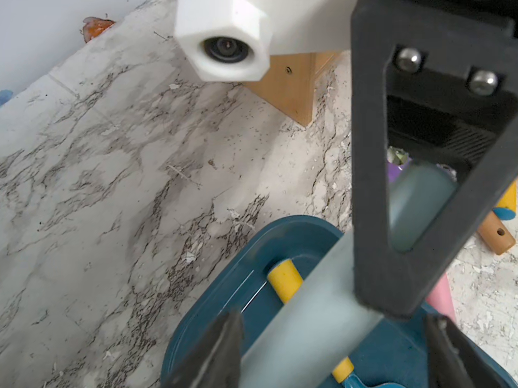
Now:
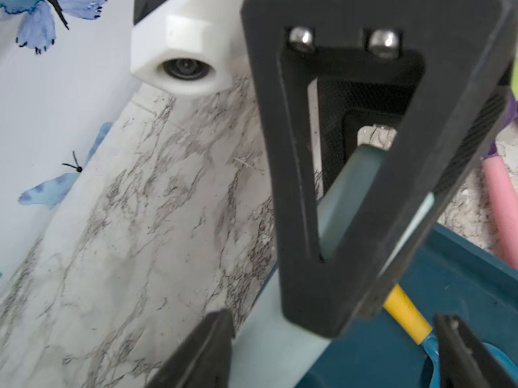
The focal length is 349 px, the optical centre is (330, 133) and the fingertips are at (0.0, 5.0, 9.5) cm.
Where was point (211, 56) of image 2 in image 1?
[261, 46]
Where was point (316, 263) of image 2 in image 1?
[393, 252]
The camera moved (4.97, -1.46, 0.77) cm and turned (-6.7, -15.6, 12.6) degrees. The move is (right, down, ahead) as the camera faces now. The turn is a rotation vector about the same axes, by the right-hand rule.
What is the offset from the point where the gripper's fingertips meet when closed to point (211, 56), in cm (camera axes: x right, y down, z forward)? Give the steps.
Match in image 1: (261, 46)
Lens distortion: small
Without the rotation = (261, 46) rotated by (6.7, 15.6, -12.6) degrees = (334, 11)
Disparity in x = 334 − 211 = 123 px
Pixels from centre = 334 − 330 = 4 px
Depth = (focal length × move right − pixels from centre × move ahead) ÷ disparity = (349 × 4.97 − 4 × 0.77) ÷ 123 = (1734.53 − 3.08) ÷ 123 = 1731.45 ÷ 123 = 14.1 cm
Right of the camera ≈ -4.8 cm
Down from the camera ≈ -2.9 cm
From the fingertips = (right, down, depth) − fingertips = (-4.8, -2.9, 14.1) − (0.0, 5.0, 9.5) = (-4.8, -7.9, 4.6) cm
Would the fingertips close on that exact spot? no
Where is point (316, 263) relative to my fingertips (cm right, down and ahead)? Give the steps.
Match in image 1: (393, 252)
Lens distortion: small
Without the rotation = (393, 252) rotated by (6.7, 15.6, -12.6) degrees = (517, 189)
Disparity in x = 517 − 316 = 201 px
Pixels from centre = 517 − 330 = 187 px
Depth = (focal length × move right − pixels from centre × move ahead) ÷ disparity = (349 × 4.97 − 187 × 0.77) ÷ 201 = (1734.53 − 143.99) ÷ 201 = 1590.54 ÷ 201 = 7.9 cm
Right of the camera = (x − centre x) × depth ÷ focal length = (316 − 330) × 7.9 ÷ 349 = -0.3 cm
Down from the camera = (y − centre y) × depth ÷ focal length = (263 − 133) × 7.9 ÷ 349 = 2.9 cm
From the fingertips = (right, down, depth) − fingertips = (-0.3, 2.9, 7.9) − (0.0, 5.0, 9.5) = (-0.3, -2.1, -1.6) cm
Would the fingertips close on that exact spot? no
